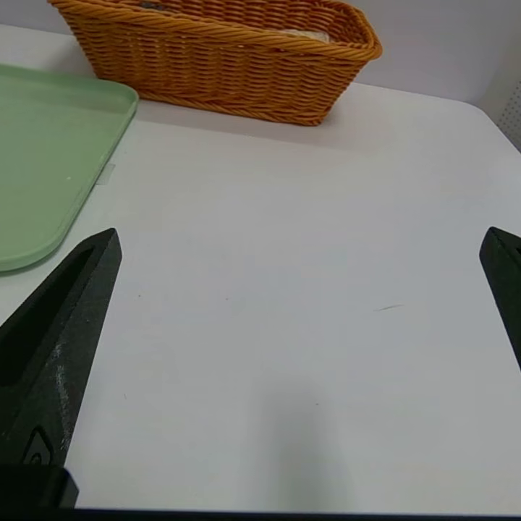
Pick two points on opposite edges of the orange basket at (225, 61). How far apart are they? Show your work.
True size ≈ 26.0 cm
Edge pixels: (89, 63), (367, 63)
Size in the image = 367 - 89 = 278 px
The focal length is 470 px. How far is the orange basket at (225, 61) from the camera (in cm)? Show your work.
Distance from the camera = focal length * true size / size in the image = 470 * 26.0 / 278 = 44.0 cm
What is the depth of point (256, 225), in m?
0.313
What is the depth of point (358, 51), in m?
0.409
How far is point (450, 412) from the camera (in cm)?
21.9
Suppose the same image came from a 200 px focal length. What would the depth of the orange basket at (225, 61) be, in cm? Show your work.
Distance from the camera = focal length * true size / size in the image = 200 * 26.0 / 278 = 18.7 cm
